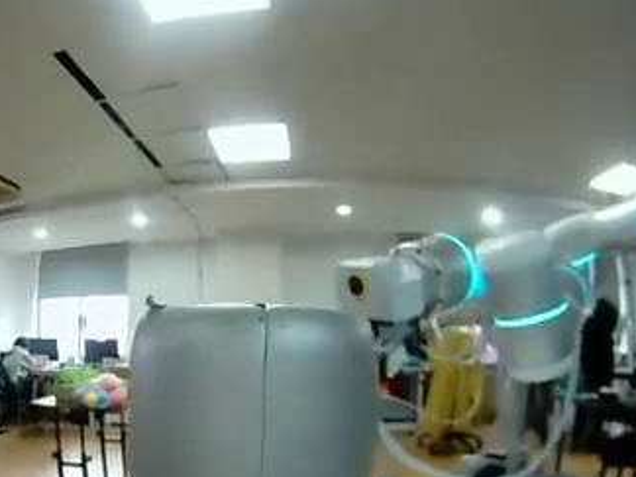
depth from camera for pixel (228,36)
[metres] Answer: 2.1 m
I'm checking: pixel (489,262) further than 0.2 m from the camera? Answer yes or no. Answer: yes
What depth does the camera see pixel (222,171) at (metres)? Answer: 3.8 m
